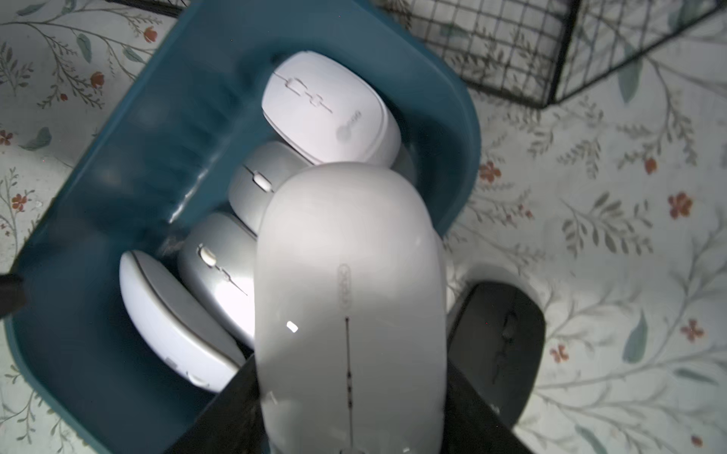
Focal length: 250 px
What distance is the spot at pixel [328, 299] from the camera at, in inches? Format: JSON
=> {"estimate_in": 2.8}
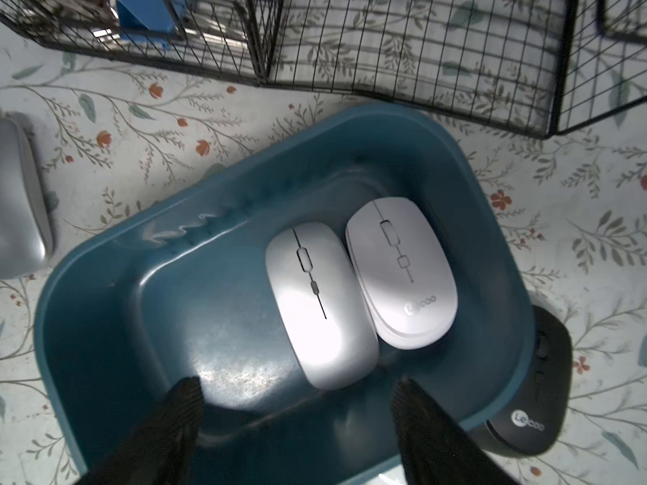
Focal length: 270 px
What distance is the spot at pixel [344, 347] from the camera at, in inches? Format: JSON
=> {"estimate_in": 7.3}
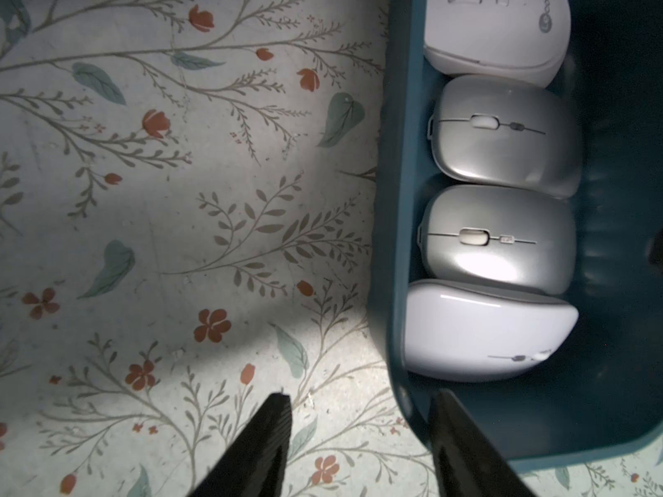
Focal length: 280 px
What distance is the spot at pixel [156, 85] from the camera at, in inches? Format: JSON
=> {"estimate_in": 5.4}
